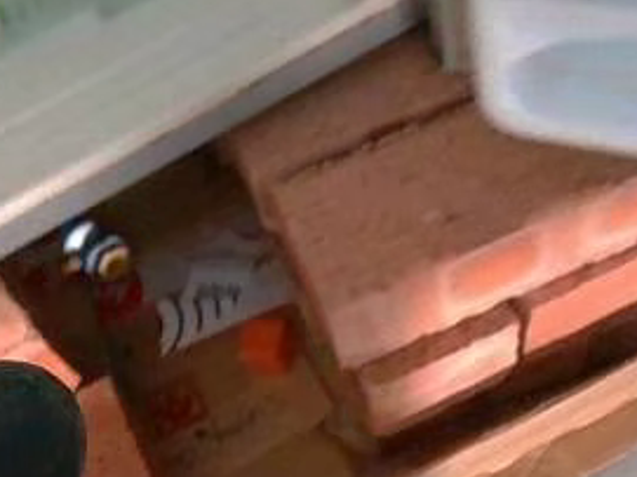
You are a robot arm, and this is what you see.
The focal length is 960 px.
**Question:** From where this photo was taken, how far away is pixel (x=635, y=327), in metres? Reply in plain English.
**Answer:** Pixel (x=635, y=327) lies at roughly 0.555 metres from the camera.

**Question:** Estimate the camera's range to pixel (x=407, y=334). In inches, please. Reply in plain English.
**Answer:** In camera coordinates, pixel (x=407, y=334) has a depth of 19.2 inches.

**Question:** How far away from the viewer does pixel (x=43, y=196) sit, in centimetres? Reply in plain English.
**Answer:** Pixel (x=43, y=196) appears at a camera distance of 48.4 centimetres.

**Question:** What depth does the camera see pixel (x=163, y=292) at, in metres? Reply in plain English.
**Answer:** The distance between the lens and pixel (x=163, y=292) is 0.700 metres.

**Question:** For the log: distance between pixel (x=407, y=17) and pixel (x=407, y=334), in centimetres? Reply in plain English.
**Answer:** The real-world distance between pixel (x=407, y=17) and pixel (x=407, y=334) is approximately 16.5 centimetres.

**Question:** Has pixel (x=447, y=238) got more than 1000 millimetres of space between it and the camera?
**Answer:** nope

